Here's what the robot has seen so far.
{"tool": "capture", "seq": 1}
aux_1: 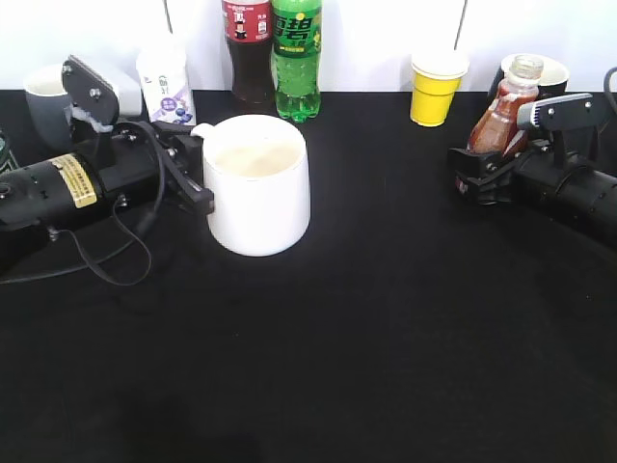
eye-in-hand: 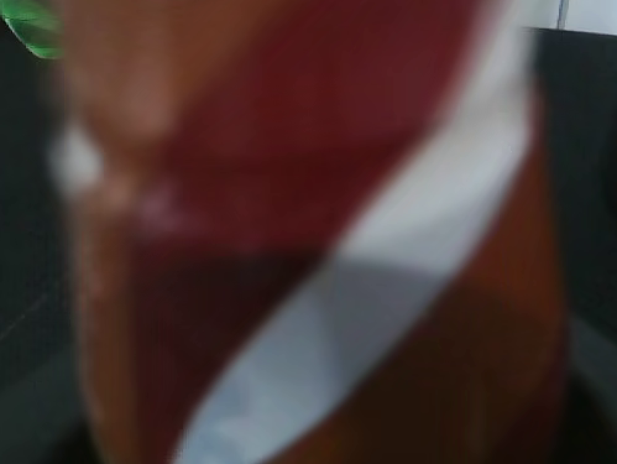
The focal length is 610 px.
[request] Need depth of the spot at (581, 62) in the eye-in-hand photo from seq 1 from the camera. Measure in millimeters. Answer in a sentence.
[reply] The depth is 266 mm.
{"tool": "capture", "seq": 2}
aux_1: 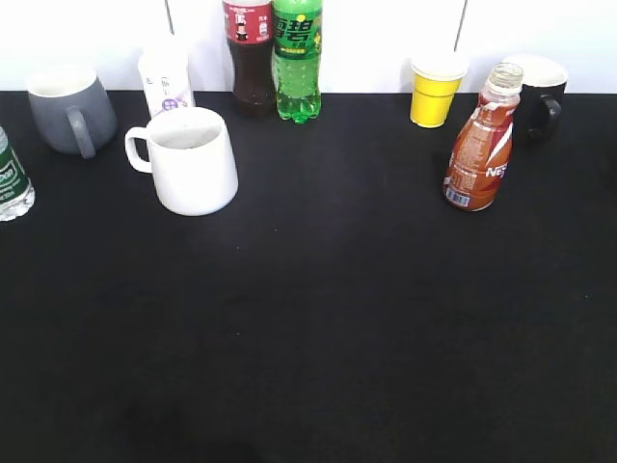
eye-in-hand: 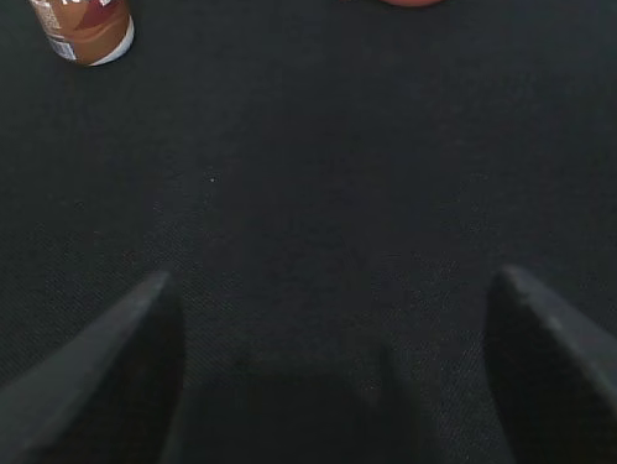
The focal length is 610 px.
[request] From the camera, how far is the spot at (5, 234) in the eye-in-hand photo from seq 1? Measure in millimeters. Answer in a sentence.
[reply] I'd say 250 mm.
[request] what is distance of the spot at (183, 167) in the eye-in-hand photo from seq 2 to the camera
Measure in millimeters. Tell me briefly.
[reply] Somewhere near 319 mm.
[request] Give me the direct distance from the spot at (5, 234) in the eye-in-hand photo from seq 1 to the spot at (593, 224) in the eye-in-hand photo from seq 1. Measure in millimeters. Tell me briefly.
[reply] Estimated: 222 mm.
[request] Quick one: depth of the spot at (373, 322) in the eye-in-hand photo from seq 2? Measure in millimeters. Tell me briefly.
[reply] 265 mm.
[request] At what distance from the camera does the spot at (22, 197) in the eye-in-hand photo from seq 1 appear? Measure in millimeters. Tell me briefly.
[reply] 263 mm, roughly.
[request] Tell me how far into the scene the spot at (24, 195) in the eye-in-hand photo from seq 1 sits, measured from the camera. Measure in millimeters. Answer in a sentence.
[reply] Its depth is about 264 mm.
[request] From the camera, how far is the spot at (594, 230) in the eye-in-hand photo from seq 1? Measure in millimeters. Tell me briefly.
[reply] Roughly 205 mm.
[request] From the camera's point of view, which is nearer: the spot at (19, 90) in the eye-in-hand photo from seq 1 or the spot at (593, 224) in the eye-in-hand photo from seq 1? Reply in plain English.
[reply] Closer: the spot at (593, 224) in the eye-in-hand photo from seq 1
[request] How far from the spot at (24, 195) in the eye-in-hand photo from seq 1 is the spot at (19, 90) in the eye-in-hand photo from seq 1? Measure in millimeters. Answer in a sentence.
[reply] I'd say 88 mm.
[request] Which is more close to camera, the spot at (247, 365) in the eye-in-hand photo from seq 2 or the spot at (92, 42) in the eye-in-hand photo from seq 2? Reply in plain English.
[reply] Closer: the spot at (247, 365) in the eye-in-hand photo from seq 2
